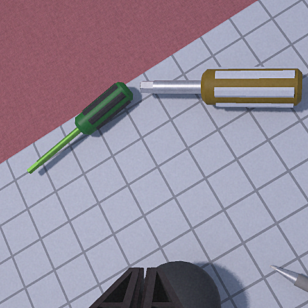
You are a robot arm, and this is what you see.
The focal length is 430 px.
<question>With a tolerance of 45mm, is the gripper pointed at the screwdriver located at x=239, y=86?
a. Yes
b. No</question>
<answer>b.</answer>
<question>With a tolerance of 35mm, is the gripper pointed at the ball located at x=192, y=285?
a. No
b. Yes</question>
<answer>a.</answer>
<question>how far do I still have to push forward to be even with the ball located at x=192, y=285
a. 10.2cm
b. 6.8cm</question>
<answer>a.</answer>
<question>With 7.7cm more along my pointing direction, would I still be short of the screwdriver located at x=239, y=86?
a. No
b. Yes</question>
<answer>b.</answer>
